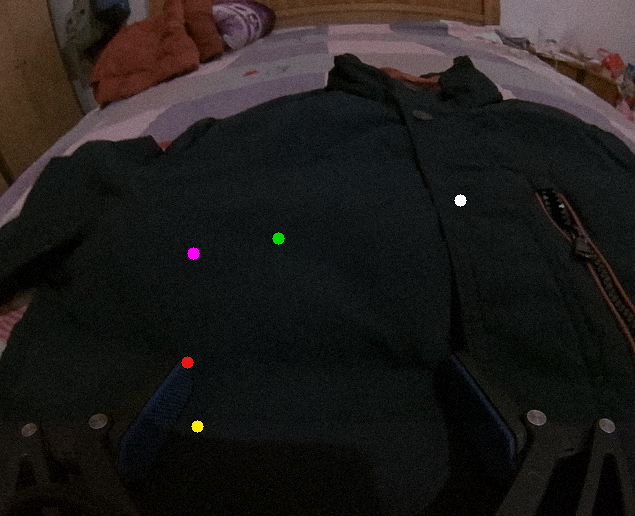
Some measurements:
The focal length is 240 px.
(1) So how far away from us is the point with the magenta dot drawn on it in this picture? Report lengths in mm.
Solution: The point with the magenta dot drawn on it sits about 133 millimeters away.
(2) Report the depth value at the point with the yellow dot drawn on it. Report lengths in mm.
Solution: 83 millimeters or so.
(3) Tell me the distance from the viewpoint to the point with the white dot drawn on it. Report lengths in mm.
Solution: That's 139 millimeters.
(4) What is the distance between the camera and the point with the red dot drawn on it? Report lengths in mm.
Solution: The point with the red dot drawn on it sits about 102 millimeters away.
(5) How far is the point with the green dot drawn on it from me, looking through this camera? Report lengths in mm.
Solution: 136 millimeters, roughly.
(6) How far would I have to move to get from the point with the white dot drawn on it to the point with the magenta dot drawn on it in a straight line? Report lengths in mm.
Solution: My estimate is 163 millimeters.
